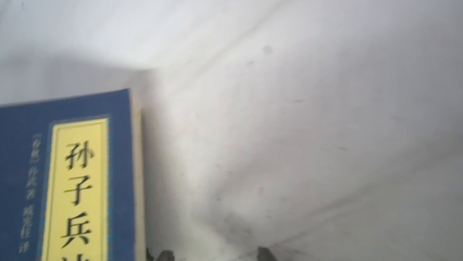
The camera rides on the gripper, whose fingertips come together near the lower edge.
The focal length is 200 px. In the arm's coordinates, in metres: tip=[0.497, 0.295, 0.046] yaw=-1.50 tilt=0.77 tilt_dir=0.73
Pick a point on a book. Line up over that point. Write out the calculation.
Book: pixel (39, 231)
Spot straight below the gripper: (226, 248)
Gap right in the picture ≈ -0.079 m
Gap up in the picture ≈ 0.011 m
Picture right, in the arm's axes = (cos(yaw), sin(yaw)) = (cos(-1.50), sin(-1.50)) = (0.071, -0.997)
Picture up, in the arm's axes = (-sin(yaw), cos(yaw)) = (0.997, 0.071)
Move = gap right * picture right + gap up * picture up = -0.079 * (0.071, -0.997) + 0.011 * (0.997, 0.071) = (0.005, 0.080) m
Target = tip + move = (0.497, 0.295) + (0.005, 0.080) = (0.502, 0.375) m
Length of the move = sqrt(0.005^2 + 0.080^2) = 0.080 m
Lined up already (within 0.02 m)? 0.080 >= 0.02, so no
